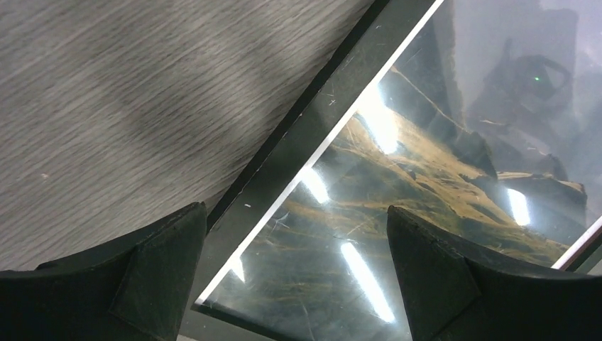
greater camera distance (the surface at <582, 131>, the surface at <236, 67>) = The surface at <582, 131>.
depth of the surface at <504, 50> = 0.20 metres.
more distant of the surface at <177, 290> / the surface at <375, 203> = The surface at <375, 203>.
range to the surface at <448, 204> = 0.23 metres.
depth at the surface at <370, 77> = 0.18 metres.
